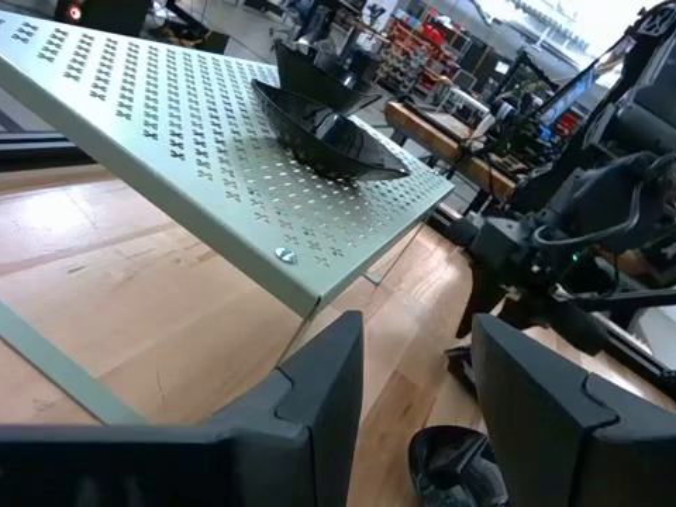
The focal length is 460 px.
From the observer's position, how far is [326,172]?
297 mm

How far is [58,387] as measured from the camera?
262 mm

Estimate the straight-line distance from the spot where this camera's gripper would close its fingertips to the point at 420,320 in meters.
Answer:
0.413

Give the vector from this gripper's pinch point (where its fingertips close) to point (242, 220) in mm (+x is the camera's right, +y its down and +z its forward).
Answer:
(-61, -34, 90)

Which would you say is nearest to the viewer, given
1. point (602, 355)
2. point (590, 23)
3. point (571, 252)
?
point (571, 252)

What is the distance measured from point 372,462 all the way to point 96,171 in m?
0.356

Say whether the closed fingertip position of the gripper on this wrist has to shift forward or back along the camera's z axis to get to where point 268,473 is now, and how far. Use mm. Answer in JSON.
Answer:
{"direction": "back", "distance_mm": 66}

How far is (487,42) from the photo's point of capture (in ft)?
11.351

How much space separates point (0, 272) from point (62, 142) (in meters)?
0.168

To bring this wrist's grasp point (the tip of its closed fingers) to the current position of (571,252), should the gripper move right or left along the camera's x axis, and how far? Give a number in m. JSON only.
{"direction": "right", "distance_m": 0.177}

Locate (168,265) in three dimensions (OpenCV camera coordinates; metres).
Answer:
(-0.136, 0.010, 0.385)

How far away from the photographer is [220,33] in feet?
12.296

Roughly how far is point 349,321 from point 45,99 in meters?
0.185

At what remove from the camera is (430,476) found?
0.306 metres

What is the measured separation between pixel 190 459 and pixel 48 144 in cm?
46.2

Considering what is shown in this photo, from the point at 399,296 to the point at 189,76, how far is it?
1.051ft

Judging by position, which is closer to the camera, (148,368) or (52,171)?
(148,368)

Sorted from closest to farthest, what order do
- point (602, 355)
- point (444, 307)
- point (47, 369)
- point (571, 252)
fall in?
point (47, 369), point (571, 252), point (444, 307), point (602, 355)

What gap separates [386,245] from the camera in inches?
9.98

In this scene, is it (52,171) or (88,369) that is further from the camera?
(52,171)

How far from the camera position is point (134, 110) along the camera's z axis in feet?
0.777

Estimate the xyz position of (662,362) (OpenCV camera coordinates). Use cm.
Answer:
(70.2, 23.7, 90.9)

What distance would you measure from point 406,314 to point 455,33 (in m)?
3.625

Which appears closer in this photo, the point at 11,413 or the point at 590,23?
the point at 11,413

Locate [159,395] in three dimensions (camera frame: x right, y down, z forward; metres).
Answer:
(-0.106, 0.086, 0.285)

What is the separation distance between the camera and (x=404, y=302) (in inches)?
20.84

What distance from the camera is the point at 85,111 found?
20.8 cm
